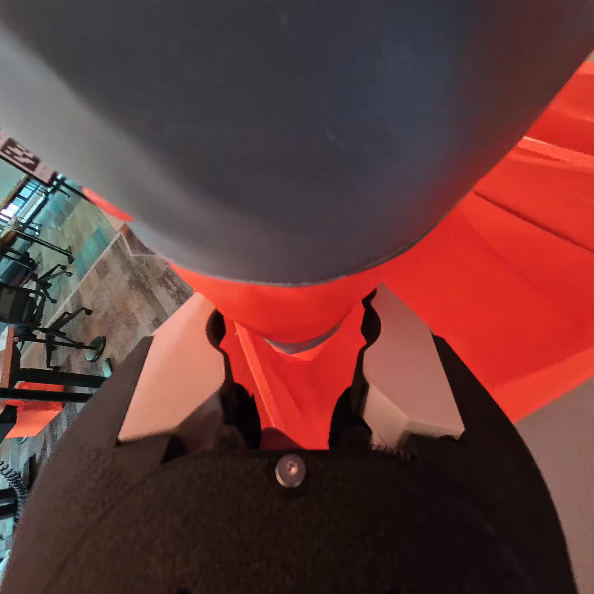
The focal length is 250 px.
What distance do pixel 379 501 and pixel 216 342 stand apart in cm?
6.9

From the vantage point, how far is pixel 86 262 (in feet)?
10.928

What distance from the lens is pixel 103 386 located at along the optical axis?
0.231 feet

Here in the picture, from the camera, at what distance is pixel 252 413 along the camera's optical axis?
0.229 meters

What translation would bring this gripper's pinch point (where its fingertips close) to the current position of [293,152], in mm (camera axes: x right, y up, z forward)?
(-1, 7, -116)

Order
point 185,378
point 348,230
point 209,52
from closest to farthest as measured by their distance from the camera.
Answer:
point 209,52, point 348,230, point 185,378

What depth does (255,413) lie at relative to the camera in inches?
9.15

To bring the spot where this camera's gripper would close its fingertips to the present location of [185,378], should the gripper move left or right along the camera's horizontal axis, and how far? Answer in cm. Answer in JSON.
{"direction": "left", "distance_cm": 3.3}

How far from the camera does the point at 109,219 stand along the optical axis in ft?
6.331

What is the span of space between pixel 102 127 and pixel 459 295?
0.458 metres

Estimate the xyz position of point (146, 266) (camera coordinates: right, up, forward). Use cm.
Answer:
(-149.9, 30.3, 248.2)

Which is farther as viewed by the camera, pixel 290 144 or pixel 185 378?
pixel 185 378

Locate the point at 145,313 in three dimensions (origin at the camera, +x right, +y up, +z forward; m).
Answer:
(-1.317, -0.141, 2.162)

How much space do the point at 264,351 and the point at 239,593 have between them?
0.263m

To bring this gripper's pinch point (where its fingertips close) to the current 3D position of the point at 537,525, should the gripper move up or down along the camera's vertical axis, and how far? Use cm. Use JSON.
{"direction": "down", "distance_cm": 5.7}

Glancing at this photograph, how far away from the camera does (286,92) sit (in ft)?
0.104

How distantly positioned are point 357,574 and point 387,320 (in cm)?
7.2

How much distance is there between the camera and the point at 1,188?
91.91 inches

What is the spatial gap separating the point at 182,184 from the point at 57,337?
3.661 metres

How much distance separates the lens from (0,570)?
1.705 m

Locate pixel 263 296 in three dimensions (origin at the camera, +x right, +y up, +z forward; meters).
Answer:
(-0.010, 0.000, 0.070)

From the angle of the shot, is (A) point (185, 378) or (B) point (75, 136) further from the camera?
(A) point (185, 378)

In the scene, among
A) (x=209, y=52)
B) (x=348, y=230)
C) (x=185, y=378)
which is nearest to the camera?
(x=209, y=52)

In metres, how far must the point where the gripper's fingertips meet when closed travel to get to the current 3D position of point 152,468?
0.116

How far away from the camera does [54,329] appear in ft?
8.146

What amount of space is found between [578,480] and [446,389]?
41.3cm

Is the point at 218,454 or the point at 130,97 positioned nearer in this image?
the point at 130,97
